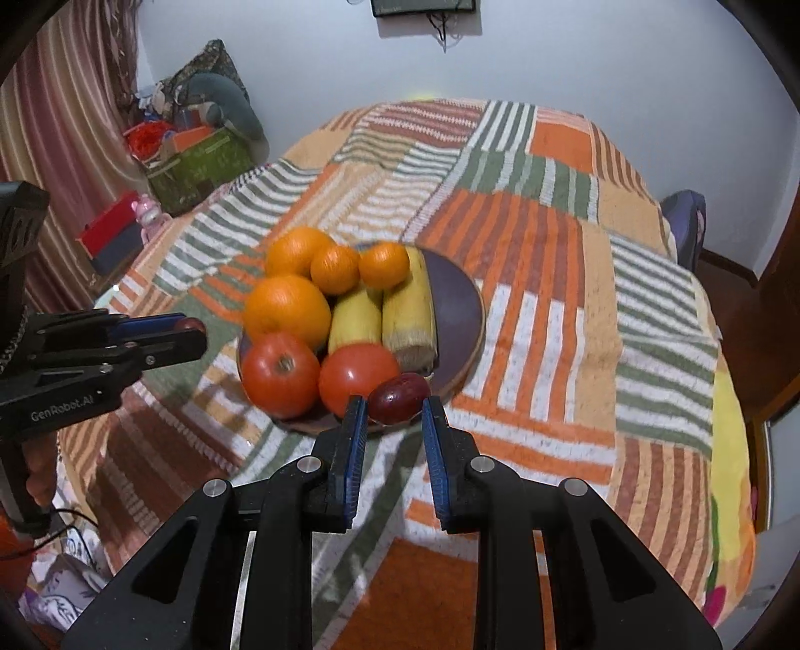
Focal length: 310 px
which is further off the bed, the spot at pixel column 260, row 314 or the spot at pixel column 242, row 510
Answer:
The spot at pixel column 242, row 510
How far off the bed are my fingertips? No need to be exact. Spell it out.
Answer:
Five centimetres
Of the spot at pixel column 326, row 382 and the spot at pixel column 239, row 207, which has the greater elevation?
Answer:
The spot at pixel column 326, row 382
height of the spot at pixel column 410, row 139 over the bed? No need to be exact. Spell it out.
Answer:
Three centimetres
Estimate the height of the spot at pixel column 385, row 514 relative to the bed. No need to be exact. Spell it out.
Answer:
Zero centimetres
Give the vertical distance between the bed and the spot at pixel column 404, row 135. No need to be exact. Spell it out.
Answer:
Three centimetres
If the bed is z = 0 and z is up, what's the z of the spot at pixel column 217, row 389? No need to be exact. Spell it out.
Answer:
Zero centimetres
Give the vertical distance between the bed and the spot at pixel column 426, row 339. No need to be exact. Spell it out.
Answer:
Three centimetres
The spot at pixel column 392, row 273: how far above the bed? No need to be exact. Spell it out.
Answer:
Five centimetres
